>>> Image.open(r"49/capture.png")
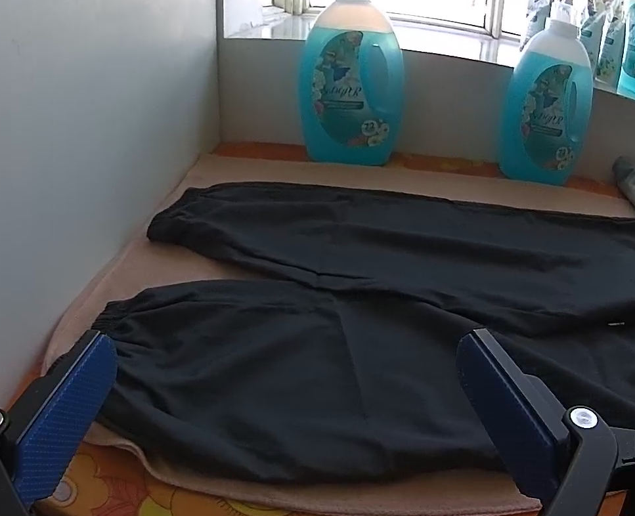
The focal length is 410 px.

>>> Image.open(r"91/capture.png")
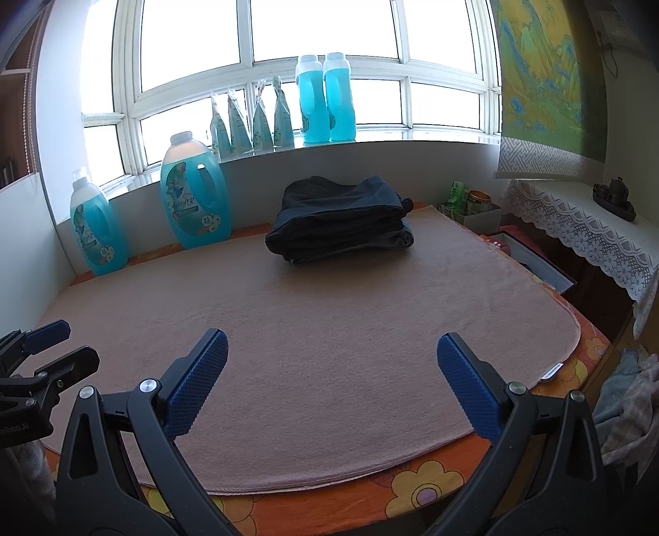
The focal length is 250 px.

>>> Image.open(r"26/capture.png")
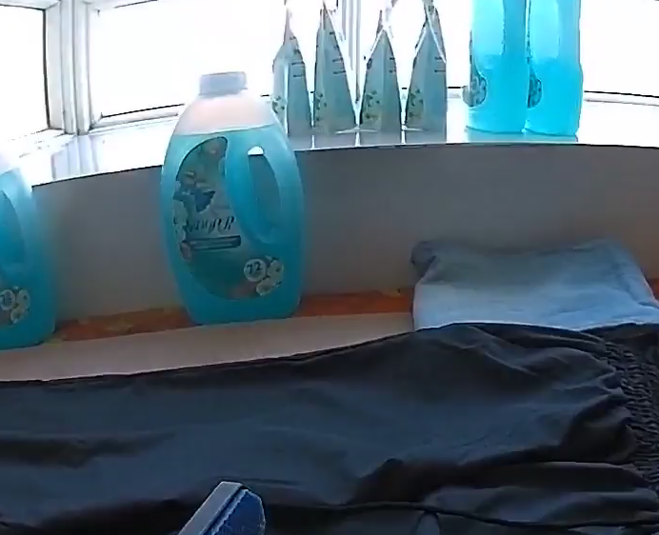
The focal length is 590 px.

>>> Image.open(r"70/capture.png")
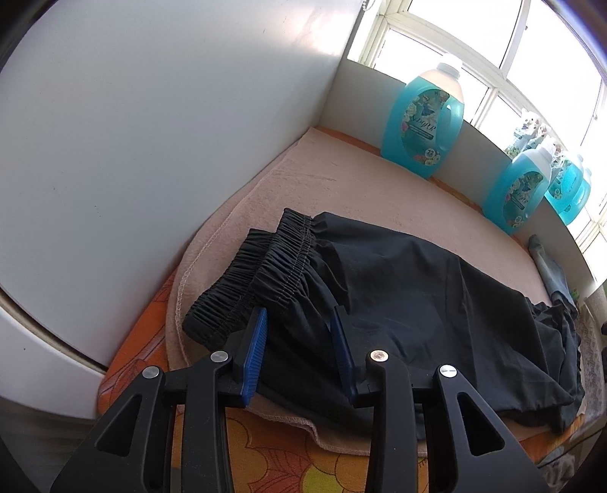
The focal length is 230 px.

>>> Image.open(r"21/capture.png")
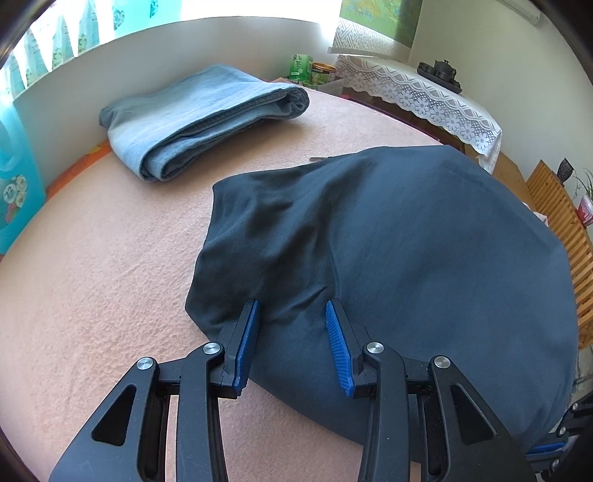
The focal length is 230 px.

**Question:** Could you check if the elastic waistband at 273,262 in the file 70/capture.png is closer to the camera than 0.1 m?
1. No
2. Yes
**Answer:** 1.

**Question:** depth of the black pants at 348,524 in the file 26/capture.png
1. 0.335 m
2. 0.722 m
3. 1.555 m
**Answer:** 1.

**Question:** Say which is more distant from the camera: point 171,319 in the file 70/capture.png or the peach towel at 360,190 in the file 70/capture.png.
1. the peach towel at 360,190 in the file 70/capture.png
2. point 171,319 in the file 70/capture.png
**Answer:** 1.

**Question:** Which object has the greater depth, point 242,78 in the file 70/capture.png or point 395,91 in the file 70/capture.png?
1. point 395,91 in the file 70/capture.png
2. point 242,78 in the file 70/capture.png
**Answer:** 1.

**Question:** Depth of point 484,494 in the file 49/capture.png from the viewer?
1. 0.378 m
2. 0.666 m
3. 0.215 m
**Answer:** 3.

